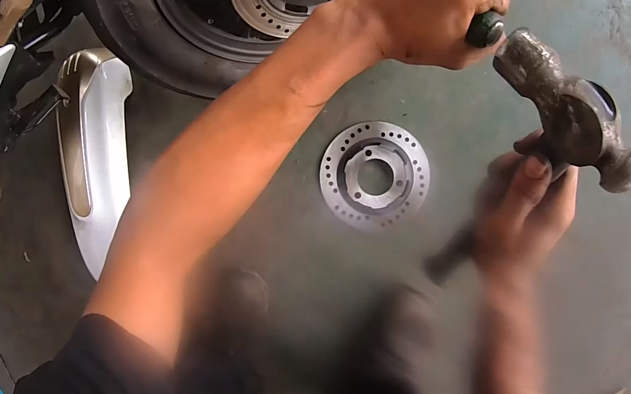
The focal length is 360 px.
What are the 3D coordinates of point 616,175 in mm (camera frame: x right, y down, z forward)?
(158, -5, 142)

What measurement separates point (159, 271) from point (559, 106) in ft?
0.889

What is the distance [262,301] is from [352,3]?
0.491m

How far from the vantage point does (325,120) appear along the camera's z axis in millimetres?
575

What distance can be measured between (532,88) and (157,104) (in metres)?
0.623

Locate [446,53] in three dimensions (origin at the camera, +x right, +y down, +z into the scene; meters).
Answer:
(0.084, -0.090, 0.207)

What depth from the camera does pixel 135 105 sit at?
24.18 inches

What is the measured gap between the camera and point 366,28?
0.208 metres

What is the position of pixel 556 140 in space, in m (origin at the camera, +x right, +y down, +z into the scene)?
(0.138, -0.028, 0.171)

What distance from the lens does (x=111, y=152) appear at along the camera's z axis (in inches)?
22.86

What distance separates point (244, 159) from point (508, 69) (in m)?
0.176

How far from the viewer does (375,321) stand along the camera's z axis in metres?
0.591

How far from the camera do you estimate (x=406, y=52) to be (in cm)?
21.6

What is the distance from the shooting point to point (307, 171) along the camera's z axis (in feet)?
1.922

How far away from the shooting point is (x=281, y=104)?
224 millimetres

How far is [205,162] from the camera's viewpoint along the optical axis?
234 millimetres
